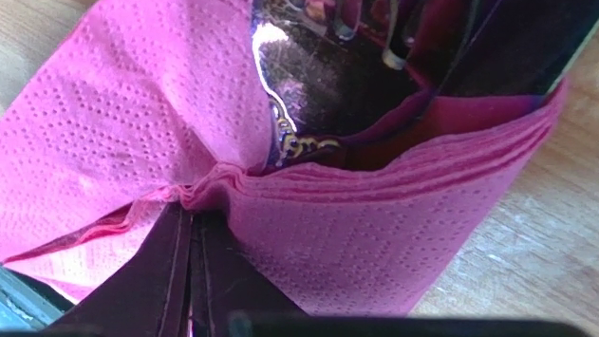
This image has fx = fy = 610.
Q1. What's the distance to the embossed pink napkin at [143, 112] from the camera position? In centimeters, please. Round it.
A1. approximately 11 cm

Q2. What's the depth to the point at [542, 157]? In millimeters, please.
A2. approximately 84 mm

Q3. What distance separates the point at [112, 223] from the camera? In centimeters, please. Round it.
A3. approximately 14 cm

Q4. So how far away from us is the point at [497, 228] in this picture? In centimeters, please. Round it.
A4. approximately 10 cm

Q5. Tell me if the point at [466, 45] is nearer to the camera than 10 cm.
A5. yes

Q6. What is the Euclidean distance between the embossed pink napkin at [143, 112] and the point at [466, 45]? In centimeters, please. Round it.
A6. approximately 6 cm

